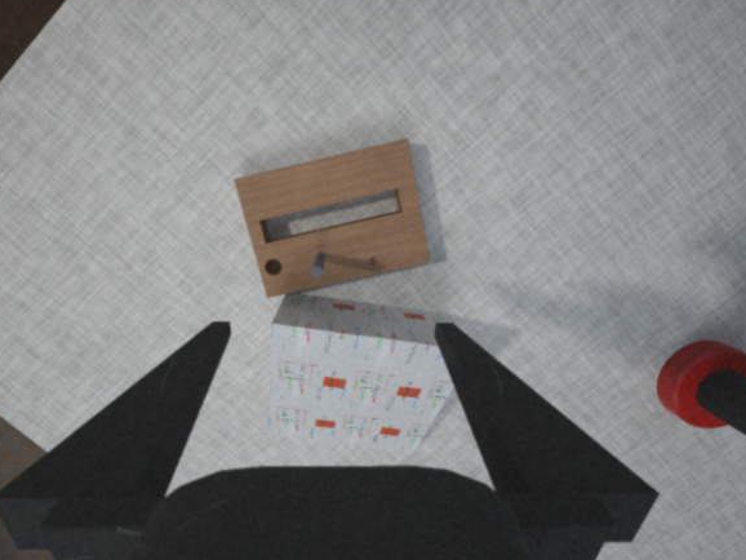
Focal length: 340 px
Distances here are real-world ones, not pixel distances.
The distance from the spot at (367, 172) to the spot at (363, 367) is 16.4 centimeters.
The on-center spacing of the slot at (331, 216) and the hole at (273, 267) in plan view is 6.9 centimeters.
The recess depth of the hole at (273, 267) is 1.4 centimeters.
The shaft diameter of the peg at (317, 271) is 0.8 centimeters.
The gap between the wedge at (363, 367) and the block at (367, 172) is 0.5 centimeters.
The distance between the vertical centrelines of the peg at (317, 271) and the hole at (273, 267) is 4.3 centimeters.
